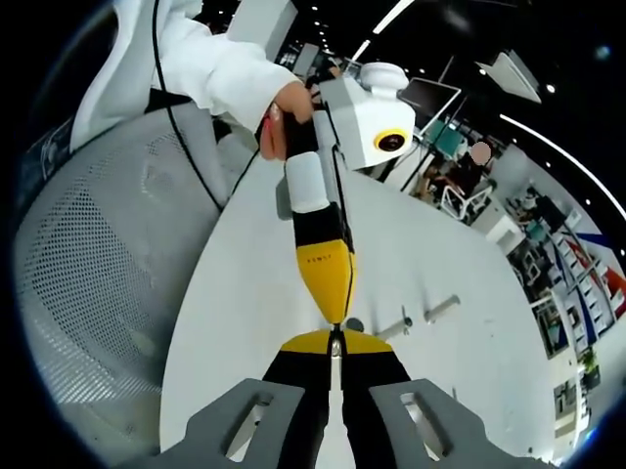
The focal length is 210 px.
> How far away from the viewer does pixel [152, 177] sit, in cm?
approximately 16.5cm
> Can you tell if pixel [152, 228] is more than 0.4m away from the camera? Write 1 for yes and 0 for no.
0
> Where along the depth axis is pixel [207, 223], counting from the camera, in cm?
approximately 27.3cm
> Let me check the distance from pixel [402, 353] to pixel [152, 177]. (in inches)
approximately 15.2in
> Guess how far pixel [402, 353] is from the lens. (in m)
approximately 0.240m
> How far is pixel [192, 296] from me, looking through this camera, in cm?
approximately 18.9cm
